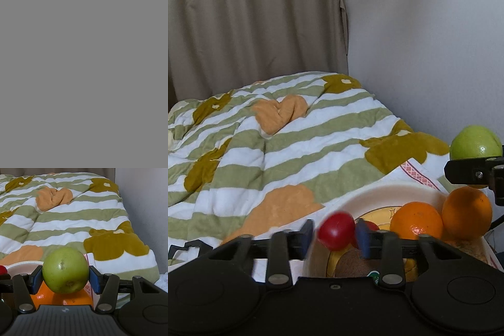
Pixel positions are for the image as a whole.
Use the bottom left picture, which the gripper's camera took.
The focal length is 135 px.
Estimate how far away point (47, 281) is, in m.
0.121
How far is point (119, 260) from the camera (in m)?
0.380
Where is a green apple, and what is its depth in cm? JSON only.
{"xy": [65, 269], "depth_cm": 11.4}
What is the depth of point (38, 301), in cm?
19.4
